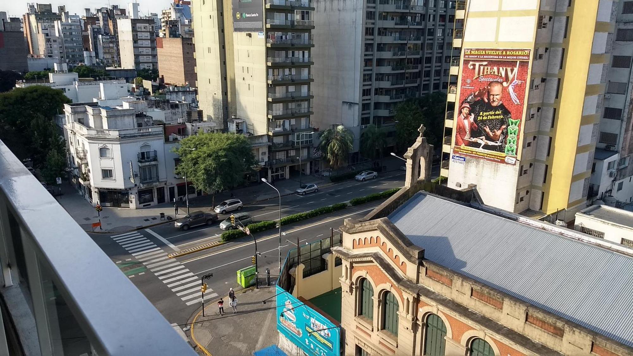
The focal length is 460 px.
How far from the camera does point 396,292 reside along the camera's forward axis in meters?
22.9

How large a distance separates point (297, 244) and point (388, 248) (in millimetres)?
17800

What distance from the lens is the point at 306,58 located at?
230 feet

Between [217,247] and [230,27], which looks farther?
[230,27]

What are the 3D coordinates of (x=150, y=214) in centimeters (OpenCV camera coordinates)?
(-2009, 443, 5606)

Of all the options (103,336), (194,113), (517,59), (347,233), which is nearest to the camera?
(103,336)

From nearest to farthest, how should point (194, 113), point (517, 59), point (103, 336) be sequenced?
point (103, 336) → point (517, 59) → point (194, 113)

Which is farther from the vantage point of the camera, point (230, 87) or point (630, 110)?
point (230, 87)

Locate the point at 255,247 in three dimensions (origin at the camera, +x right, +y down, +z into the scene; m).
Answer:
(-5.85, 6.72, 44.59)

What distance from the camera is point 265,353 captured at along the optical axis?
95.5 ft

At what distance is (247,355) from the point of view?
30938 millimetres

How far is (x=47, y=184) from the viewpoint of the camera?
62094mm

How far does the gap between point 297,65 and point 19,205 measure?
6705cm

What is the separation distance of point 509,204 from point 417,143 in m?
25.0

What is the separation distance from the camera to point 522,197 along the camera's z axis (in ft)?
163

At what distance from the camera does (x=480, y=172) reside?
166ft

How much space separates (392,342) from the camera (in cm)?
2334

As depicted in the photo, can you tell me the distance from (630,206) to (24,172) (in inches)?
2388

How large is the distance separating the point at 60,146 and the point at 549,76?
60.2m

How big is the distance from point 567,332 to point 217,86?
227 ft

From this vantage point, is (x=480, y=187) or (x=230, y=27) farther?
(x=230, y=27)

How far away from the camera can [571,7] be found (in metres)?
44.0

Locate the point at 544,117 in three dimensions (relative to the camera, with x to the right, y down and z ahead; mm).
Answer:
(23317, -6181, 47469)
